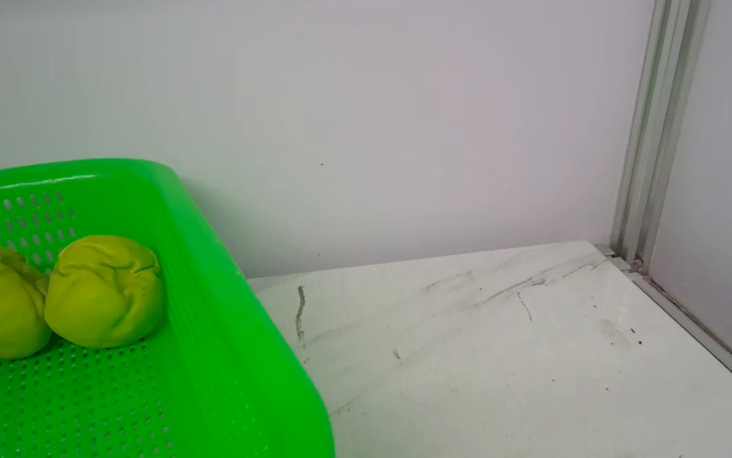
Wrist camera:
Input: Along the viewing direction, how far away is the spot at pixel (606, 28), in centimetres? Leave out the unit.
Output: 40.2
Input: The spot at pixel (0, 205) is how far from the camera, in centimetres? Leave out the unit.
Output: 35.6
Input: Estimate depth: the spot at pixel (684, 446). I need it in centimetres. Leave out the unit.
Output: 23.2
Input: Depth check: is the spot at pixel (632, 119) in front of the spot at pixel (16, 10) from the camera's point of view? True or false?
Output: false
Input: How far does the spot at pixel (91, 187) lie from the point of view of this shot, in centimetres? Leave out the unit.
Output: 36.9
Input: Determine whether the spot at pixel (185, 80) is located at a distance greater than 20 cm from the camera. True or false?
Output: true
